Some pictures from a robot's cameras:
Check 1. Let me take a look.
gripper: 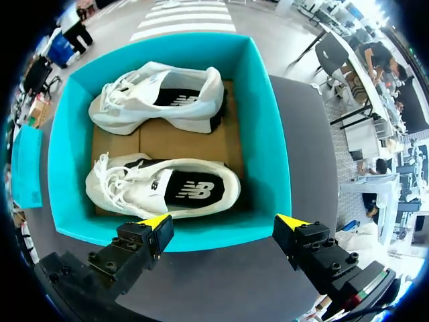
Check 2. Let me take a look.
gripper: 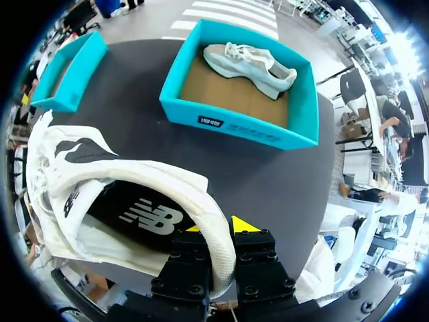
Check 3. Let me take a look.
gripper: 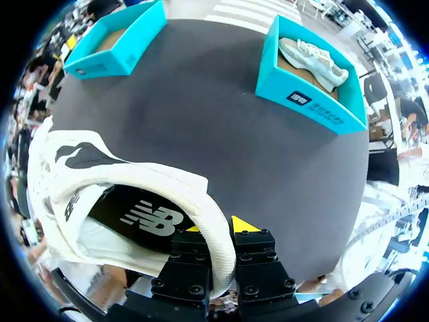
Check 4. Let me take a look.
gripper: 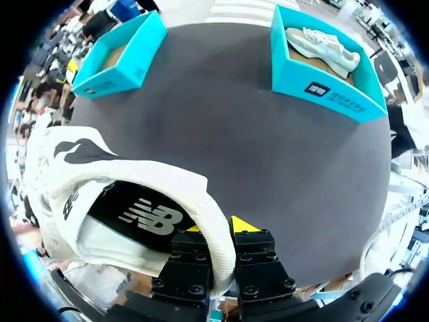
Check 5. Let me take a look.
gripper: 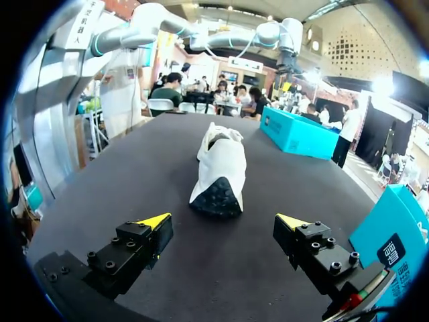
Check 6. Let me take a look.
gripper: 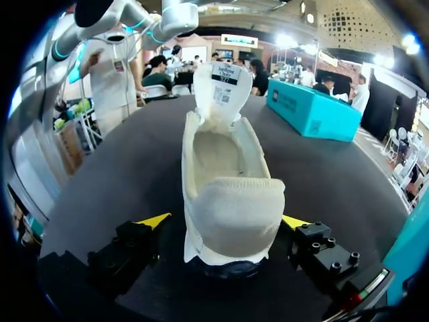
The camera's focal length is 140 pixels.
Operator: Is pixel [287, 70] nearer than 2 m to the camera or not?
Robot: nope
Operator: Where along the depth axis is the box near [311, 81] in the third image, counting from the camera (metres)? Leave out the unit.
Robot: 0.378
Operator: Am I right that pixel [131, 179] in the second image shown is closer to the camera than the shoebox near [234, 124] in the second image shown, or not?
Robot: yep
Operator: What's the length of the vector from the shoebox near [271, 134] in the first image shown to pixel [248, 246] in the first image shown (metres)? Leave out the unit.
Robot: 0.241
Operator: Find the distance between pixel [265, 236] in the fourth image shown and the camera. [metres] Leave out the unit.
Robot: 0.081
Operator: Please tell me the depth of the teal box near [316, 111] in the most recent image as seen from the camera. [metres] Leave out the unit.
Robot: 0.329
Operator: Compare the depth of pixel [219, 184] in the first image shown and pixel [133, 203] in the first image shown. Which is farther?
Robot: pixel [219, 184] in the first image shown
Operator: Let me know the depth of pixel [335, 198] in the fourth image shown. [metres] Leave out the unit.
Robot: 0.320
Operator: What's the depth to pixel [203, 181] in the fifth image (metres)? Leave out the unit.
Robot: 0.213
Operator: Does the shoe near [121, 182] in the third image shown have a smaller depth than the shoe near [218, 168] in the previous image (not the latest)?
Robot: yep
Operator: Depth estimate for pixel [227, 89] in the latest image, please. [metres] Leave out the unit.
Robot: 0.159
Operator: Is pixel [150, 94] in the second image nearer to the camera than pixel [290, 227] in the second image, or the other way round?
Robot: pixel [150, 94] in the second image
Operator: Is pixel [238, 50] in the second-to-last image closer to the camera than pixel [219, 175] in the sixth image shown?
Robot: nope
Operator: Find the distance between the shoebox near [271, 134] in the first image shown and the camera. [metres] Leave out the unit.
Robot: 0.170
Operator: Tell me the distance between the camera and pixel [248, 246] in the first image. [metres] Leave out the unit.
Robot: 0.272
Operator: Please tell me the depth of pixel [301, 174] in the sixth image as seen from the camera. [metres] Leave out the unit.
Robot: 0.246
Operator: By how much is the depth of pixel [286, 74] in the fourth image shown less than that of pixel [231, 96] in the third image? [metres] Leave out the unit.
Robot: 0.114
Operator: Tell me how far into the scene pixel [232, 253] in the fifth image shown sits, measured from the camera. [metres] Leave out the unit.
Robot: 0.167
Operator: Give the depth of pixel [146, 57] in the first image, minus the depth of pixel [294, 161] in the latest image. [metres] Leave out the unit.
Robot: -0.105
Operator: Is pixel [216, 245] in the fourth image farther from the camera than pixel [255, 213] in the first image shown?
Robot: nope
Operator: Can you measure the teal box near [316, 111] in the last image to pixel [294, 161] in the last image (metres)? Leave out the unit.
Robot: 0.197
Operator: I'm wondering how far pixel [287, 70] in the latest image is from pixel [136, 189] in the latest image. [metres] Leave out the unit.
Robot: 5.032
